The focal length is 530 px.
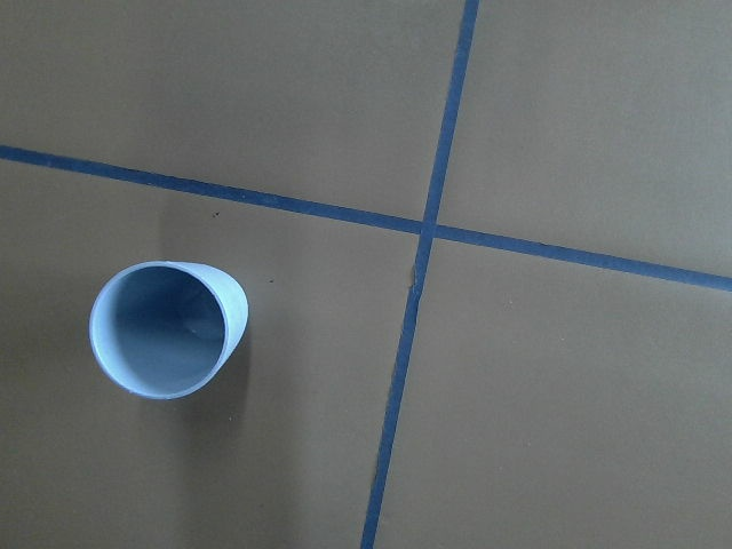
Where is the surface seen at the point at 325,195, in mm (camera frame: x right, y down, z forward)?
(-32, -58, 397)

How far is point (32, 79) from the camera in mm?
390

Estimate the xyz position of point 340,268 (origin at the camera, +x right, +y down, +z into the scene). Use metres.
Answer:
(-0.021, -0.003, 0.401)

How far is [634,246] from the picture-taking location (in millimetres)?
402

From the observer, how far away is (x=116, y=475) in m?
0.410

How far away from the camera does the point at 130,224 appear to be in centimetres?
39.7

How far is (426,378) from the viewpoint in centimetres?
40.8

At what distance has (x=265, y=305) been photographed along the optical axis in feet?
1.321

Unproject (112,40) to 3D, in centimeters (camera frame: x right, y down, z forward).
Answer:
(-18.8, -17.1, 38.9)

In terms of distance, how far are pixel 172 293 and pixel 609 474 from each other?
1.187 feet

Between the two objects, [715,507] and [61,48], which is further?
[715,507]

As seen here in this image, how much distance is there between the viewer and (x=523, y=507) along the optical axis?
1.359 ft

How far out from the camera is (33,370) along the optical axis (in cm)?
40.4

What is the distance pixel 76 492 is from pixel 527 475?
352 millimetres

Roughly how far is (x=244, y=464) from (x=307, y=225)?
19.2 centimetres

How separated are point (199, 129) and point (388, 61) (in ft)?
0.488

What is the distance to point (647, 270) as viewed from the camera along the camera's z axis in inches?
15.87

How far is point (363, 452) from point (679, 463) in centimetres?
24.8

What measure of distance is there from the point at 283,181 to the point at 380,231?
82 millimetres
